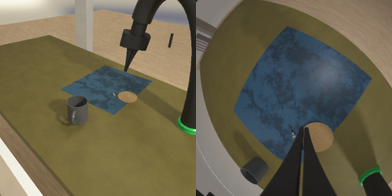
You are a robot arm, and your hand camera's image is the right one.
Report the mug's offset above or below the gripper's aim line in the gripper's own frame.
192 millimeters down
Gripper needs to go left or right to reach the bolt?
left
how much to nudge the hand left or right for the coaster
38 millimeters to the right
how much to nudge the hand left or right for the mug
162 millimeters to the left
